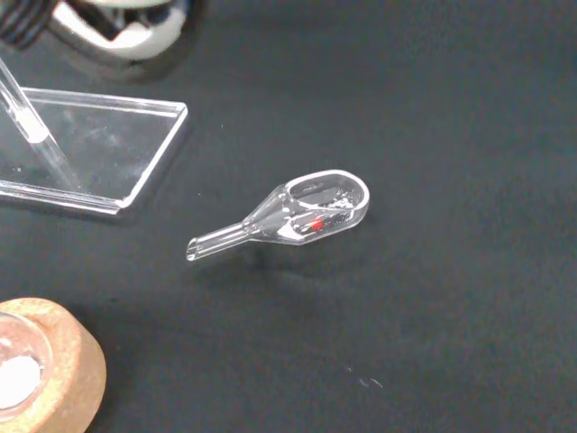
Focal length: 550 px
- Could you estimate how far pixel (543, 261) is from the camera?
- Maybe 28.0 centimetres.
- From the camera, how far is pixel (467, 387)?
- The depth is 24.7 centimetres.
- Work out which of pixel (243, 401) and pixel (329, 70) is closer to the camera.
- Going with pixel (243, 401).
